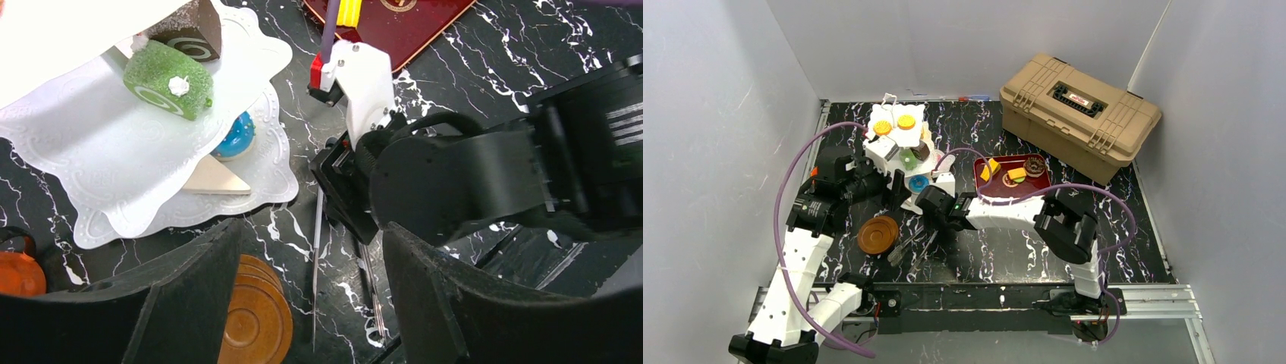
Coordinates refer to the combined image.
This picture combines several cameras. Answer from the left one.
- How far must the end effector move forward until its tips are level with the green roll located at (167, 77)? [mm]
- 116 millimetres or so.
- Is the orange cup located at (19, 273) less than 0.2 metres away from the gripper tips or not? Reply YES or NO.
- NO.
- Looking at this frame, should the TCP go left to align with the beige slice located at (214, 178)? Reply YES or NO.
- YES.
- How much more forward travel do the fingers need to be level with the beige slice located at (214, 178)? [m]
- 0.145 metres or so.
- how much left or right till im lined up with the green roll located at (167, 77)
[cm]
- It's 9.8 centimetres left.
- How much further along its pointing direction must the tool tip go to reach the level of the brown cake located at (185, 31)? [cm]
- Around 14.2 centimetres to go.
